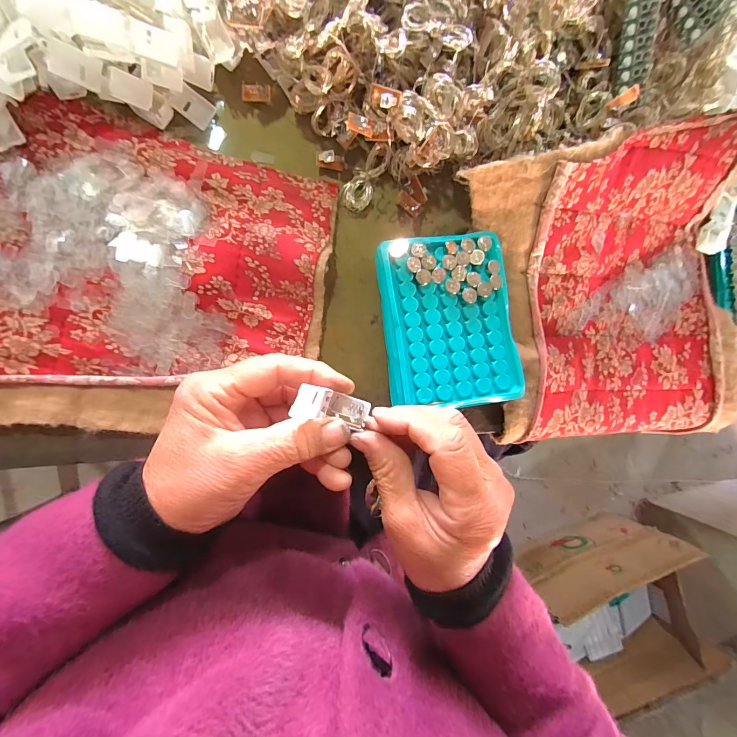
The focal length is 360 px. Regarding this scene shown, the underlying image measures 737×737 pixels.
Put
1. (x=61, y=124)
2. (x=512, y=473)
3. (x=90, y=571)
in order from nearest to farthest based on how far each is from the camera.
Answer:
(x=90, y=571) → (x=61, y=124) → (x=512, y=473)

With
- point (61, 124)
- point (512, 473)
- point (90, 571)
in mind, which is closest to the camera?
point (90, 571)

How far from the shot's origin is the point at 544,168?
0.264m

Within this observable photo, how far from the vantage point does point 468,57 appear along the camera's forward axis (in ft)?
0.899

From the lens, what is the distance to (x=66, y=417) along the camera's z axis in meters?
0.247

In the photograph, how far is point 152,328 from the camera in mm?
257

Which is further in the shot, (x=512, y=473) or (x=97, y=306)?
(x=512, y=473)

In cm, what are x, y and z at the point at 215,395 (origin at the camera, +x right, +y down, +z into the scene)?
(-8.3, 1.5, 19.8)

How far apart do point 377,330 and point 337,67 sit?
0.188 metres

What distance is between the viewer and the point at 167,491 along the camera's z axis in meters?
0.181

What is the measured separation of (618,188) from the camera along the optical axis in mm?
293

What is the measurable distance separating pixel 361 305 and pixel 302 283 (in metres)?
0.051

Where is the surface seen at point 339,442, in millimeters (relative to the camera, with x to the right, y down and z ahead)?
(-17, 43, 213)

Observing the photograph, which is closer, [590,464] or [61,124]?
[61,124]

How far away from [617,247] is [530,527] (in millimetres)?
1020

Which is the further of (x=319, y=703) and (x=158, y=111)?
(x=158, y=111)

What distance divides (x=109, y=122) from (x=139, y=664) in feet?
1.128

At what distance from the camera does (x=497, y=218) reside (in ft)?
0.939

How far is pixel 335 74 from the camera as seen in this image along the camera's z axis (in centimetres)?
25.9

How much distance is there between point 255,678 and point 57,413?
0.208 metres

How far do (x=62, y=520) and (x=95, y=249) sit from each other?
6.93 inches

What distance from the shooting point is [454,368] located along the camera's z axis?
0.277 m

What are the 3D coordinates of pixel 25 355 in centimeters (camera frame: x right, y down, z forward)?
(-23.1, -0.9, 24.6)
